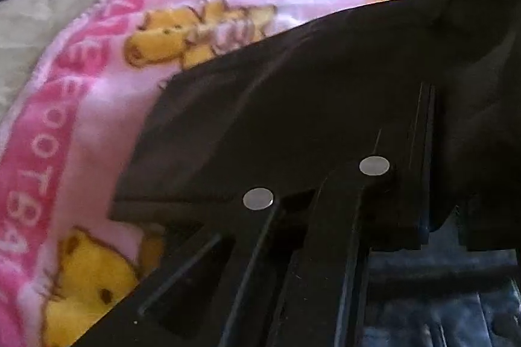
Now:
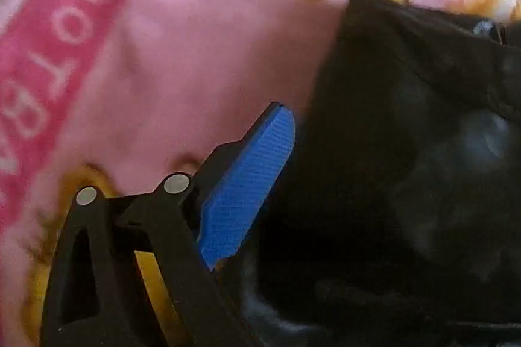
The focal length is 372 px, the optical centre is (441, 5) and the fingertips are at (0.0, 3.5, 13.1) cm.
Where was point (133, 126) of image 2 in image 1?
[100, 197]
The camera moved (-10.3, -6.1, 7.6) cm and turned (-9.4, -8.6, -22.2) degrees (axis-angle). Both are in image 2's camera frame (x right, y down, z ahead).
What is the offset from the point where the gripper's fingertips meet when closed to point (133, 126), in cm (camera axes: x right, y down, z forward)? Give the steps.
In image 1: (100, 197)
Lens distortion: too large to triangulate
Estimated depth ≈ 15.6 cm
Right of the camera ≈ -18.4 cm
Down from the camera ≈ 7.2 cm
From the fingertips = (right, down, depth) - fingertips = (-18.4, 7.2, 15.6) - (0.0, 3.5, 13.1) = (-18.4, 3.7, 2.5) cm
Would closing now pinch that exact spot? no
